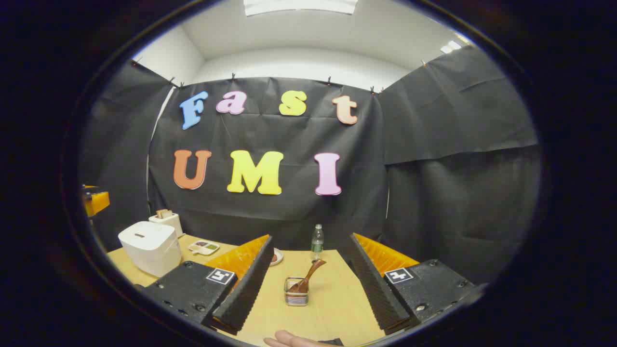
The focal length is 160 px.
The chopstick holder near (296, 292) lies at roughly 34.0 cm from the camera.
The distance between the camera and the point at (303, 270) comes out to 59.4 cm.
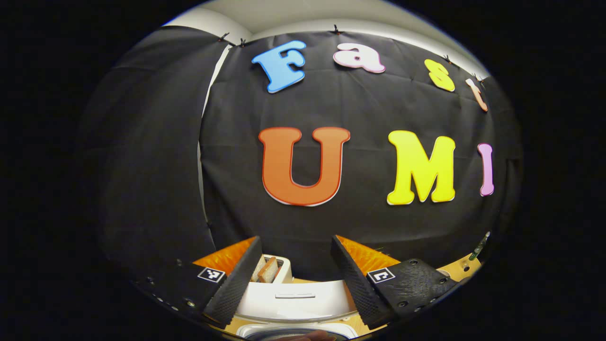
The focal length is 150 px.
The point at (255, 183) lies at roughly 51.0 cm from the camera.
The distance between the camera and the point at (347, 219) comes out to 45.9 cm.
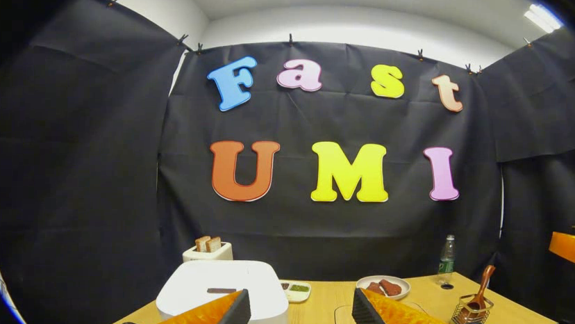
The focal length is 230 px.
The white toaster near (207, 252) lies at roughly 62.1 cm from the camera.
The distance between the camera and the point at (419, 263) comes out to 72.0 cm.
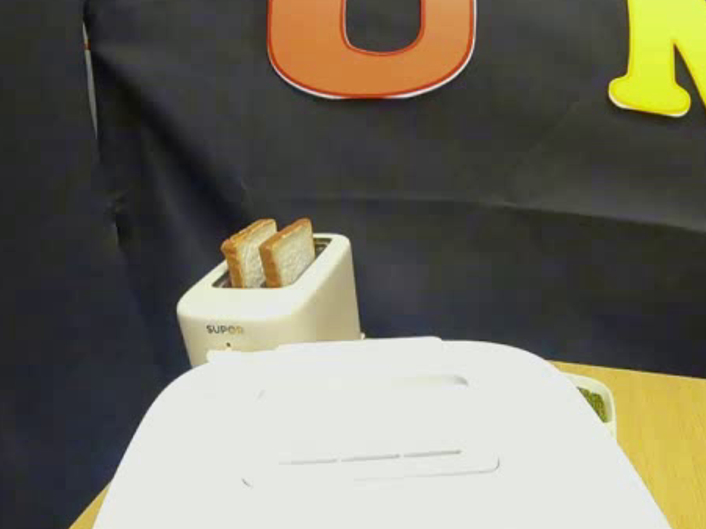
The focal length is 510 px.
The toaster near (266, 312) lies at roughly 38.9 cm from the camera.
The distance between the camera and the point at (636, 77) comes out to 50.9 cm.
